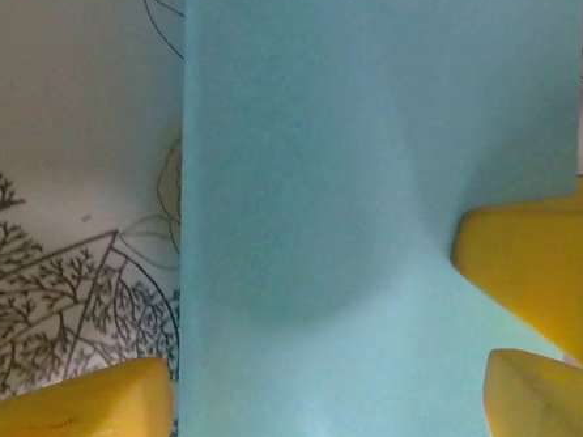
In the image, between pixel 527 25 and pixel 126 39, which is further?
pixel 527 25

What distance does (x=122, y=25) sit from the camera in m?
0.092

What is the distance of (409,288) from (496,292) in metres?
0.020

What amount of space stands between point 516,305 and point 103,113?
9.2cm

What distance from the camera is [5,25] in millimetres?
82

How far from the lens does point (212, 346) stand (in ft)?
0.374

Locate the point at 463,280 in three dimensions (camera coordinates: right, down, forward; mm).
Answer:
(43, 16, 126)

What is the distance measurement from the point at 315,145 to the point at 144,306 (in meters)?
0.050

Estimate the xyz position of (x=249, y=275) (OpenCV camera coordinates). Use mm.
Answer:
(-9, 12, 111)

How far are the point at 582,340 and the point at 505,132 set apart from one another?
5.2 cm

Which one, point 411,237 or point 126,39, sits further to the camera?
point 411,237

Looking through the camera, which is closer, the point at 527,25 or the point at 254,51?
the point at 254,51

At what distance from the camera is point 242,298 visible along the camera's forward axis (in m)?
0.112

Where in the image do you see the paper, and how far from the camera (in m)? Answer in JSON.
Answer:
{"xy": [379, 72], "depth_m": 0.110}

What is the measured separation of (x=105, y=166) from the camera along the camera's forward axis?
9.7cm

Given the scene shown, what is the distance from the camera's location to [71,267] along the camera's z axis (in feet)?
0.325

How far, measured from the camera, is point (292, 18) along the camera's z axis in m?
0.101

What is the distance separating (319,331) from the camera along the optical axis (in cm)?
11.9
